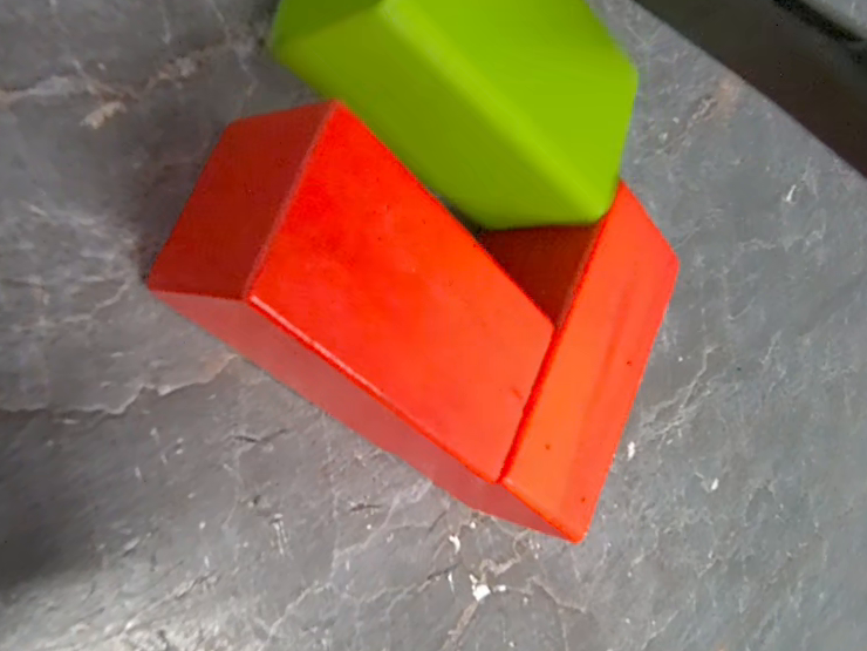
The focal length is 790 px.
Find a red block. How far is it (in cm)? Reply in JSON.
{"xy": [320, 264], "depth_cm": 10.3}
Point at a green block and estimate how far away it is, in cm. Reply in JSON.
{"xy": [437, 25], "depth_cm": 11.2}
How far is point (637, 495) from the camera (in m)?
0.215
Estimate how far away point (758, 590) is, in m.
0.271
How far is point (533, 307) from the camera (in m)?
0.130
